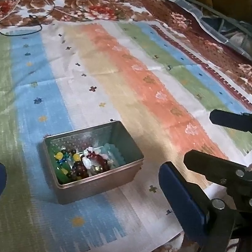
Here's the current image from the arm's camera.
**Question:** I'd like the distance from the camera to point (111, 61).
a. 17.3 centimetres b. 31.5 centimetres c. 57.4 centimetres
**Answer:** c

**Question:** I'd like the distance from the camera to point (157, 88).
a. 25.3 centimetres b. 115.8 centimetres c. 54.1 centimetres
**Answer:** c

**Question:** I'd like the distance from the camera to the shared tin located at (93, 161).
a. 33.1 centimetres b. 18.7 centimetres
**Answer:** a

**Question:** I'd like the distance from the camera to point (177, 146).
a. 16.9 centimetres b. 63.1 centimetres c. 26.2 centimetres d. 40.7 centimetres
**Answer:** d

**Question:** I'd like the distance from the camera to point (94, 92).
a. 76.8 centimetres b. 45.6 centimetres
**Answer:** b

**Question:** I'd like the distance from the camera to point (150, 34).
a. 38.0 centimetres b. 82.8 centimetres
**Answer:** b

